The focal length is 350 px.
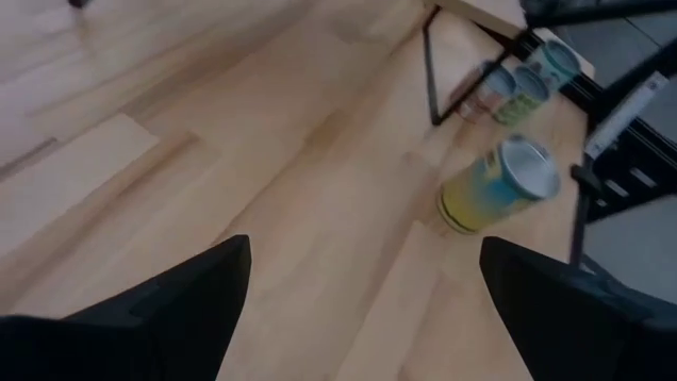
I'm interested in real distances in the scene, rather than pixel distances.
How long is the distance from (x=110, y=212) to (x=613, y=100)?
2.440ft

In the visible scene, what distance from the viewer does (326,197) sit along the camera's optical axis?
33.2 cm

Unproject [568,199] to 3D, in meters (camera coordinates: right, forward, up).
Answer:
(0.325, 0.479, -0.013)

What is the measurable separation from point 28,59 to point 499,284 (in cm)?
38.0

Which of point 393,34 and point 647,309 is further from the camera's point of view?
point 393,34

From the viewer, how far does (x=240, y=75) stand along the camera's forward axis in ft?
1.182

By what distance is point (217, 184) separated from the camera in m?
0.296

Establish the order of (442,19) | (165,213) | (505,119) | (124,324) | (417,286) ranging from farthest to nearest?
(442,19)
(505,119)
(417,286)
(165,213)
(124,324)

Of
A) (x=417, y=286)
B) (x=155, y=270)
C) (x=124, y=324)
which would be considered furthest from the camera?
(x=417, y=286)

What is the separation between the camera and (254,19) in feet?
1.335

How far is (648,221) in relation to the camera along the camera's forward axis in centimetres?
210.1

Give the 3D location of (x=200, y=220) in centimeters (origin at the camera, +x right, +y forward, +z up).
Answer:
(-11.1, 27.7, -2.4)

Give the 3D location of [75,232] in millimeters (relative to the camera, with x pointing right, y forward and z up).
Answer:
(-185, 241, -30)

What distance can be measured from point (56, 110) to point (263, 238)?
0.633 feet

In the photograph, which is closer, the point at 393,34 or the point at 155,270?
the point at 155,270

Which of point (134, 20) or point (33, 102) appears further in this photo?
point (134, 20)

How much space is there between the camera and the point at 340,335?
0.910 ft

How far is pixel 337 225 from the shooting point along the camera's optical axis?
322 millimetres

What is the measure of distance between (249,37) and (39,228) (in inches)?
10.72

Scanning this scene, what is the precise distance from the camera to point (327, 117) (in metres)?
0.379

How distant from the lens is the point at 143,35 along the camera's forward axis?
0.338 m

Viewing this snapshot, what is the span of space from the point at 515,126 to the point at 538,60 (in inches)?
3.74

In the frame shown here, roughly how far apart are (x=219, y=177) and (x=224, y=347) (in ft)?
0.756
